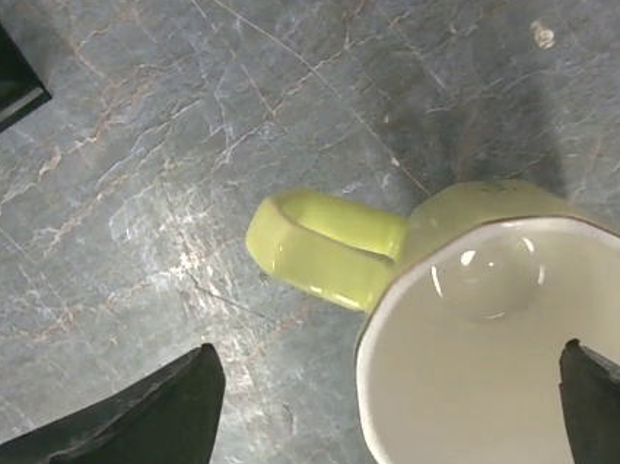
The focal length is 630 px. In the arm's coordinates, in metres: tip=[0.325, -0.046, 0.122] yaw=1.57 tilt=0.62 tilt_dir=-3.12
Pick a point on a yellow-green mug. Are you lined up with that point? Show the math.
Yellow-green mug: at (492, 277)
Where the gripper would land if lowered vertically: (390, 354)
Offset right in the image ≈ 0.038 m
Offset up in the image ≈ -0.008 m (as if seen from straight overhead; perspective puts the point's pixel above the landing spot)
Image right, in the arm's axes = (cos(yaw), sin(yaw)) = (cos(1.57), sin(1.57)) = (0.001, 1.000)
Image up, in the arm's axes = (-sin(yaw), cos(yaw)) = (-1.000, 0.001)
Move = offset right · image right + offset up · image up = 0.038 · (0.001, 1.000) + (-0.008) · (-1.000, 0.001) = (0.008, 0.038) m
Target = tip + move = (0.325, -0.046) + (0.008, 0.038) = (0.333, -0.008) m
Distance to move = √(0.008² + 0.038²) = 0.039 m
Lined up (within 0.02 m)? 0.039 ≥ 0.02, so no
